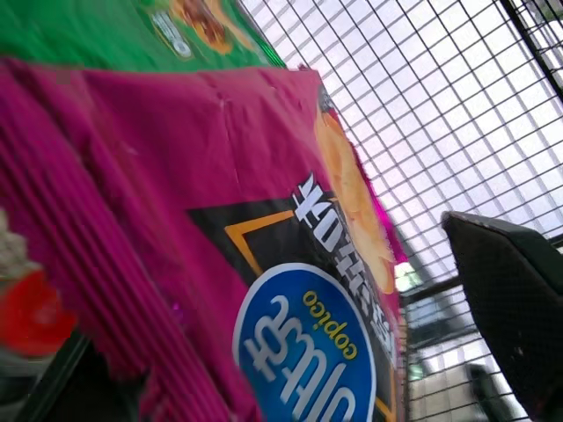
Euclidean pixel (185, 149)–the round blue logo seen at (308, 352)	0.056 m
viewer distance to the round blue logo seen at (308, 352)	0.086 m
pixel (190, 86) z-depth	0.077 m
pixel (326, 400) observed depth	0.085 m
pixel (292, 381) depth	0.080 m
range to pixel (185, 149)	0.072 m
estimated depth of pixel (250, 219)	0.083 m
